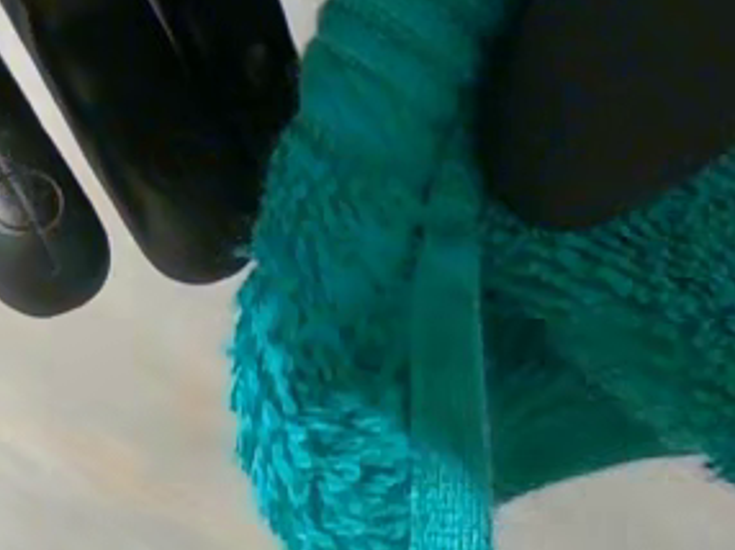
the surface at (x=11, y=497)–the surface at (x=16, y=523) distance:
1.4 cm.
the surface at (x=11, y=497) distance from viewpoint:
54.7 cm.
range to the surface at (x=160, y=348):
56.3 cm.
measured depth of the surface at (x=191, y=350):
56.4 cm.
